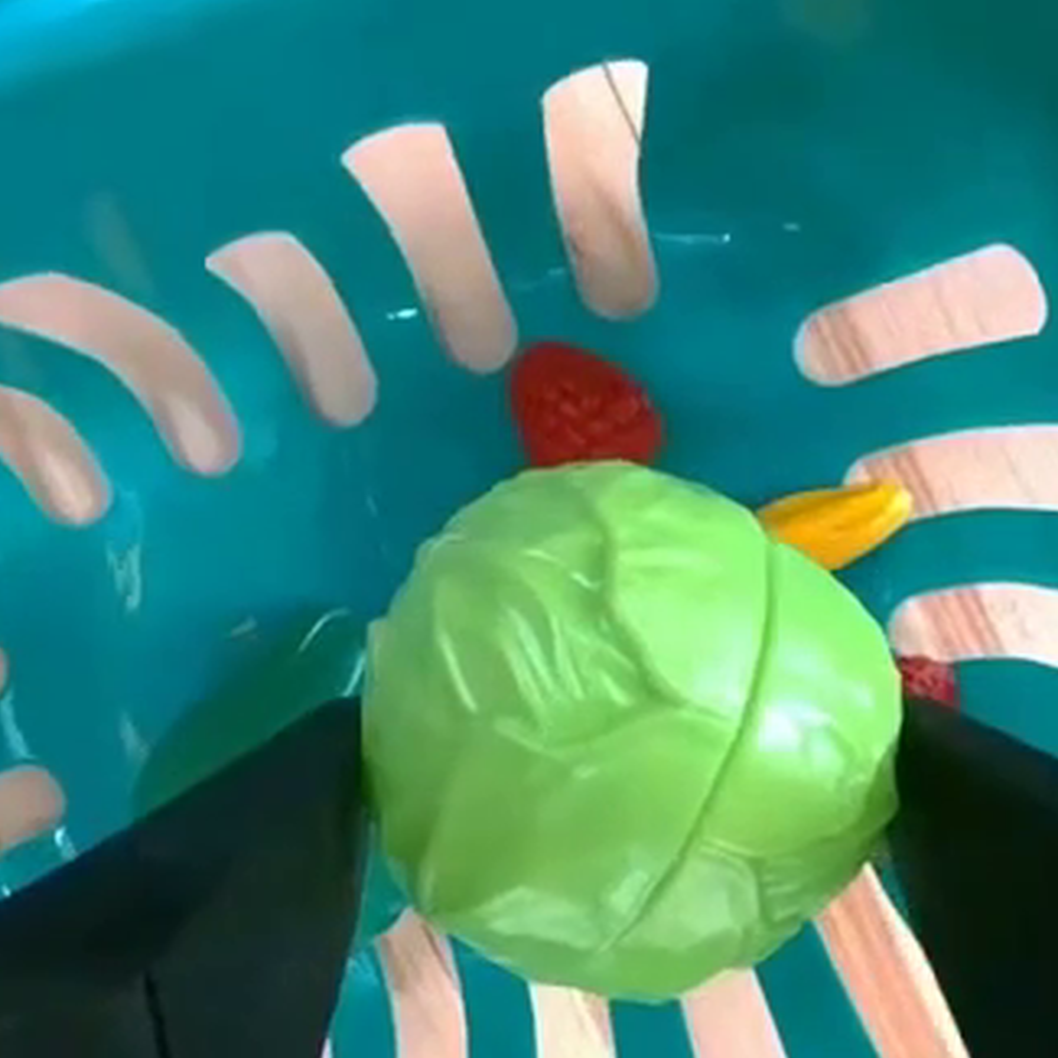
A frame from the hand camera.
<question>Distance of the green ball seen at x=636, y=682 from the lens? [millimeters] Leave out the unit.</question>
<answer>87</answer>
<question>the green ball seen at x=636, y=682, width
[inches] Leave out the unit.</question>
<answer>1.9</answer>
